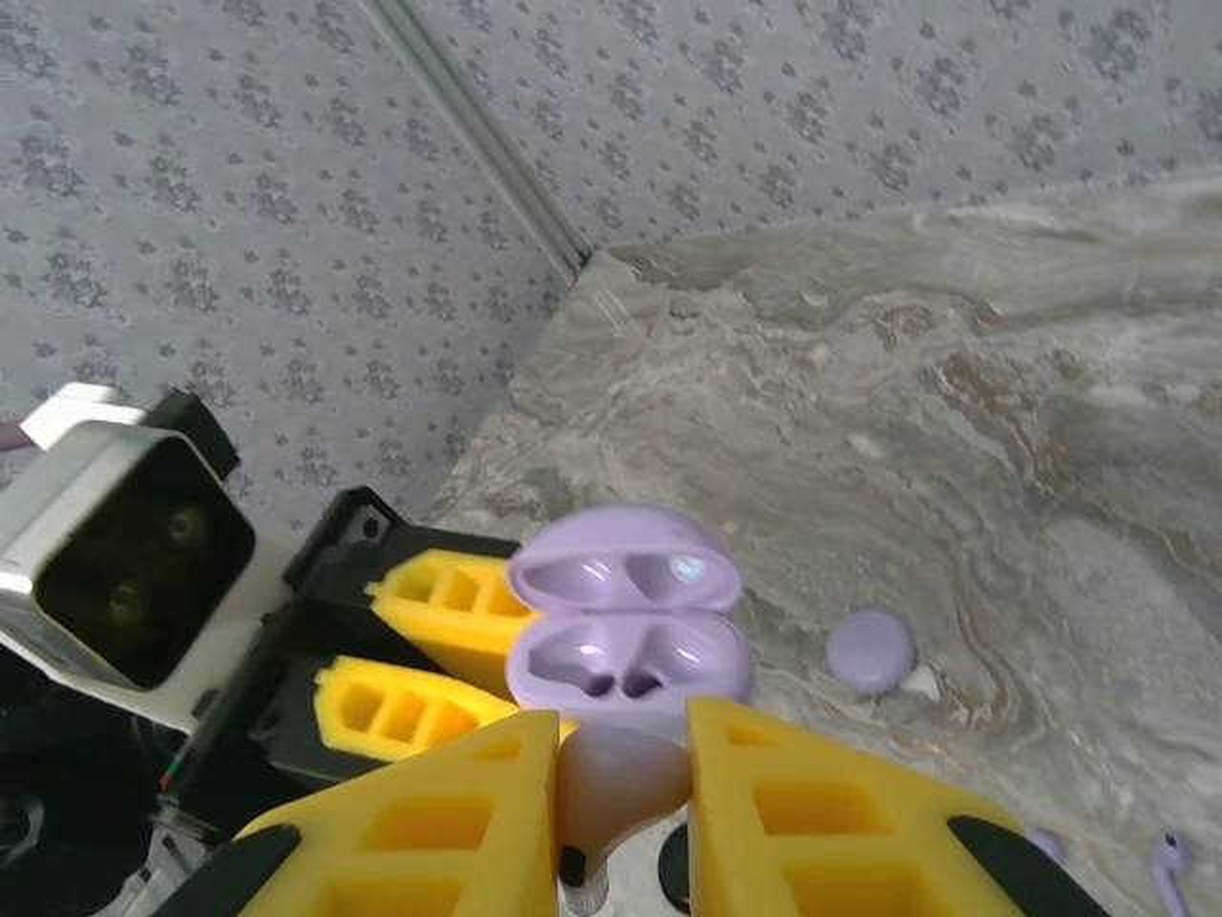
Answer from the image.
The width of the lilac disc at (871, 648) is 48 mm.
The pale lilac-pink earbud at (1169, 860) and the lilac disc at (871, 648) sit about 155 mm from each other.
